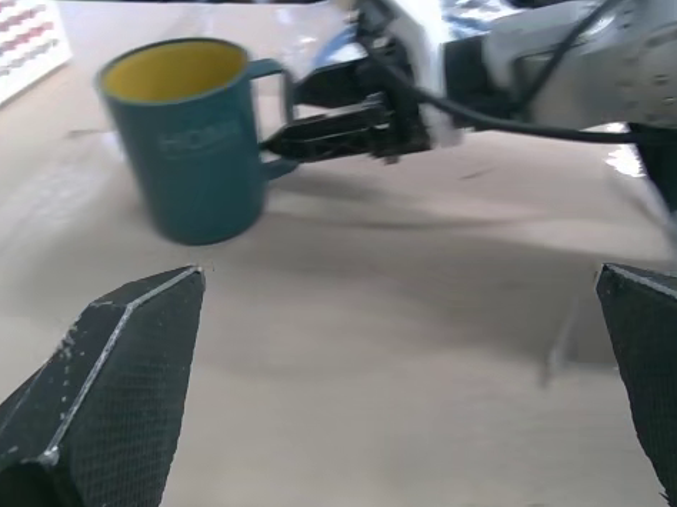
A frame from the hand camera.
What depth does the camera see the mug seen at (186, 134) at?
=> 28.5 cm
Let me know the depth of the spot at (367, 13).
=> 26.8 cm
I need to know which of the spot at (520, 449) and the spot at (309, 79) is farther from the camera.
=> The spot at (309, 79)
i need the depth for the spot at (146, 444)
=> 7.5 cm
quick q: the spot at (176, 209) farther from cam than the spot at (184, 107)? Reply YES or NO.
=> YES
How much distance lies between the mug seen at (186, 134) and the spot at (494, 220), point to point?
=> 17.6 cm
